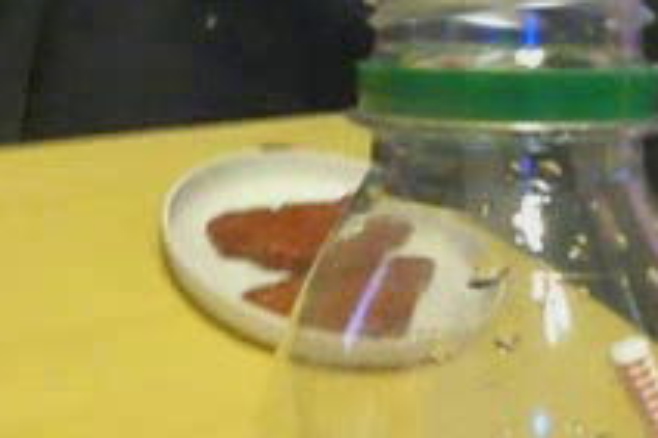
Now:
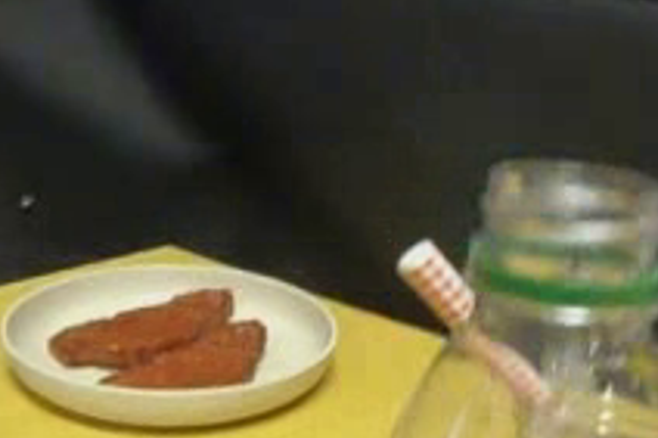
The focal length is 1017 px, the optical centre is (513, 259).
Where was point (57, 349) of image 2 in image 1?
[215, 235]
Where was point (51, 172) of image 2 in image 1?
out of view
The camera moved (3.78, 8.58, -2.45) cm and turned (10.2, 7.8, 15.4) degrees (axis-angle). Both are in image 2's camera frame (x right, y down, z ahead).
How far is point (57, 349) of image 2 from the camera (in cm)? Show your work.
Same point in image 1: (215, 235)
Lens distortion: too large to triangulate
Depth by eye ≈ 57.5 cm
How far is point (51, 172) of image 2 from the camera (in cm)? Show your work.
Same point in image 1: out of view, so can't triangulate
Depth by eye ≈ 93.5 cm
